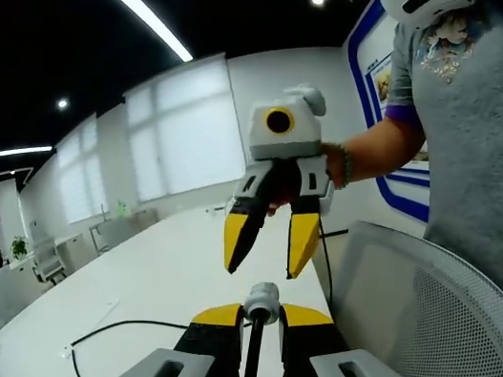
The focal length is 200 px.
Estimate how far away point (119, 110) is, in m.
2.393
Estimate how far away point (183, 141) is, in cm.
243.6
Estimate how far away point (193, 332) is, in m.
0.075
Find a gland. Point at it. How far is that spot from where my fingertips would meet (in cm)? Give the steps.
Where the fingertips would meet: at (265, 308), depth ≈ 11.6 cm
Gland: at (261, 300), depth ≈ 11.4 cm
Forward = object depth - fingertip depth = 11.4 - 11.6 = -0.2 cm
Right of the fingertips ≈ -0.2 cm
Down from the fingertips ≈ -0.7 cm
Straight-line distance = sqrt(forward^2 + right^2 + down^2) = sqrt((-0.2)^2 + (-0.2)^2 + (-0.7)^2) = 0.8 cm
